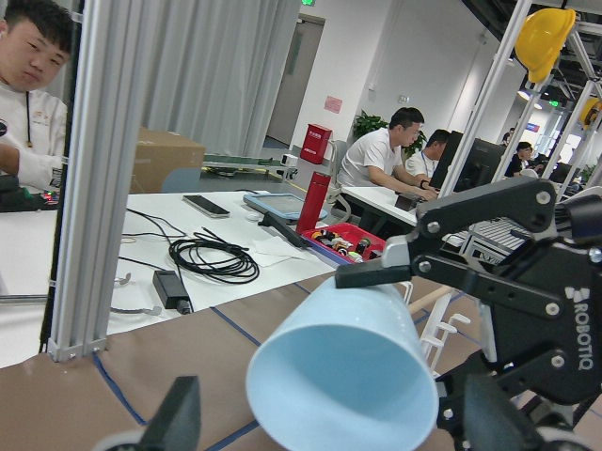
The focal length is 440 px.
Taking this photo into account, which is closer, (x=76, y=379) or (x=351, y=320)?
(x=351, y=320)

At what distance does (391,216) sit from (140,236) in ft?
4.42

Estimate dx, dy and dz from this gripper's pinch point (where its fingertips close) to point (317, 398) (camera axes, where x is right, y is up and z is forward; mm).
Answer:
(-5, -30, 61)

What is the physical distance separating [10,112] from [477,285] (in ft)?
4.96

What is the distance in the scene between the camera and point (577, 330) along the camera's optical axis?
202 mm

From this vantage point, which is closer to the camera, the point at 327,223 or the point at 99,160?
the point at 99,160

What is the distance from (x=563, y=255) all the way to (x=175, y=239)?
107.3 centimetres

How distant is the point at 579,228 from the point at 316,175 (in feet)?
3.88

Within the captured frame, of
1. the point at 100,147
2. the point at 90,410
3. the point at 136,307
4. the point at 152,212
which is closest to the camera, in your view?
the point at 100,147

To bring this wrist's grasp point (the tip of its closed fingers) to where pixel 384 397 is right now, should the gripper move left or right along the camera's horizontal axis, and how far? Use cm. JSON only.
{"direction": "right", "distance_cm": 2.8}

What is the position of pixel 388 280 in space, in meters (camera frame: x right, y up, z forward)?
(0.043, -0.027, 0.218)

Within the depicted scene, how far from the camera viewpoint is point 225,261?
1.12m

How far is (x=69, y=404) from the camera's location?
50.9 centimetres

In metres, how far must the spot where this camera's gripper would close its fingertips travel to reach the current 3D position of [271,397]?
0.06

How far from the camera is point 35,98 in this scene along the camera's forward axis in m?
1.38

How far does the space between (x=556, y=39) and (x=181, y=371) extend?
1.79m

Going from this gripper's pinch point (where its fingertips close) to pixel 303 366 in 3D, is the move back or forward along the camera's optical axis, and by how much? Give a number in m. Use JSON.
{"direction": "forward", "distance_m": 0.065}

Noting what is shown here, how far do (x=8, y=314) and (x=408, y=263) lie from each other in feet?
2.44

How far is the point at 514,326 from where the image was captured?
20.6 cm

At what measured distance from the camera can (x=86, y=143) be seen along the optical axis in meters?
0.46

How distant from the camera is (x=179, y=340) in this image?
674 millimetres

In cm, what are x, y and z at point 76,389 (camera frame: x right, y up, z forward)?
(-27.7, -19.8, 53.1)

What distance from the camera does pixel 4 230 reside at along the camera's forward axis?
0.95m

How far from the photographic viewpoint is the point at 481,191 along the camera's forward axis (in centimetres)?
21.3

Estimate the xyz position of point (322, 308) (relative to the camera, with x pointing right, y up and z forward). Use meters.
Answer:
(0.008, -0.037, 0.197)

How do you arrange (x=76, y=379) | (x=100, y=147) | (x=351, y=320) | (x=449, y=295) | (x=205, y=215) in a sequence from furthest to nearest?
(x=205, y=215) → (x=449, y=295) → (x=76, y=379) → (x=100, y=147) → (x=351, y=320)

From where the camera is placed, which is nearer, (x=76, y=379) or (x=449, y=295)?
(x=76, y=379)
